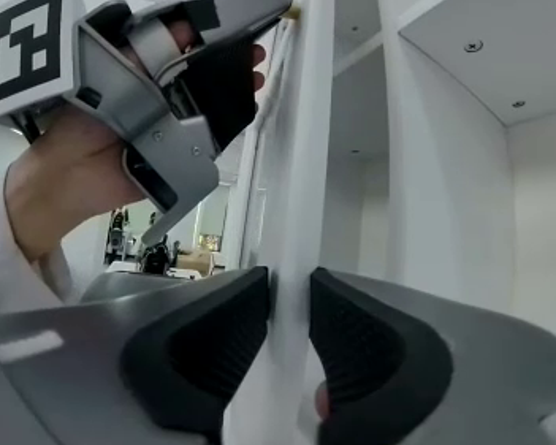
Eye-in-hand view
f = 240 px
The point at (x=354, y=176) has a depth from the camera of 17.8 in.
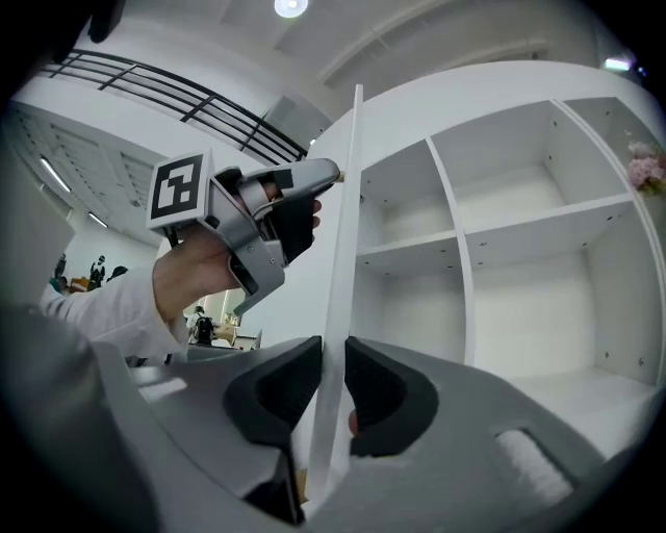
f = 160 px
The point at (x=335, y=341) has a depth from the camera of 4.3 in.
